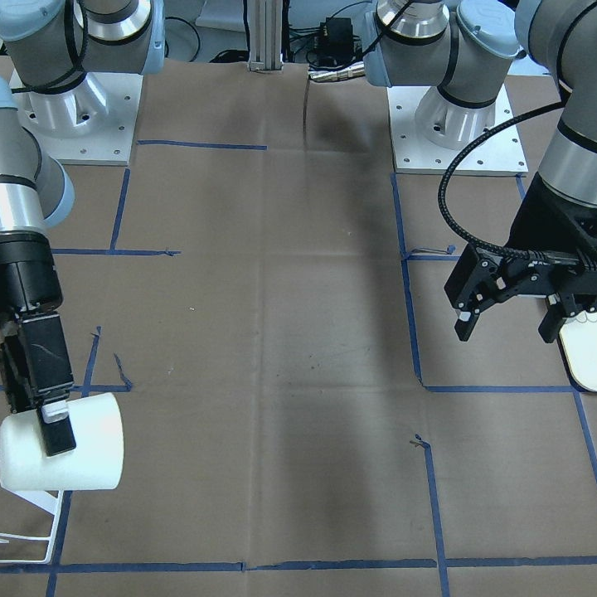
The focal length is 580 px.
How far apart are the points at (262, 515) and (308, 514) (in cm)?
6.1
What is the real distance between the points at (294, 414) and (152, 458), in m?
0.206
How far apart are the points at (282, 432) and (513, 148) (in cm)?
70.4
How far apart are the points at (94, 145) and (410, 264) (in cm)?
60.9
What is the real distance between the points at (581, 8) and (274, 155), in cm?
71.0
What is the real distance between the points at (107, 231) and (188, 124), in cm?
27.6
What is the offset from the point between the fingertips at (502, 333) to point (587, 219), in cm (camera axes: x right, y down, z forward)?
1.7, -9.5, -13.8
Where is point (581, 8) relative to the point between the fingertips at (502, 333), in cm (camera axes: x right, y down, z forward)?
0.8, -25.1, -14.8
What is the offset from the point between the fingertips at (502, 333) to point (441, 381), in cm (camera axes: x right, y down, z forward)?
0.7, 8.8, 29.2
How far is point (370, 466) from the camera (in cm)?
80.4
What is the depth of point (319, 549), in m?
0.747
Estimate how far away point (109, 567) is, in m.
0.723
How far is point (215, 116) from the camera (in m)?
1.126
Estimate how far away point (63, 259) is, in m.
0.948
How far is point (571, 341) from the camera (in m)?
0.910
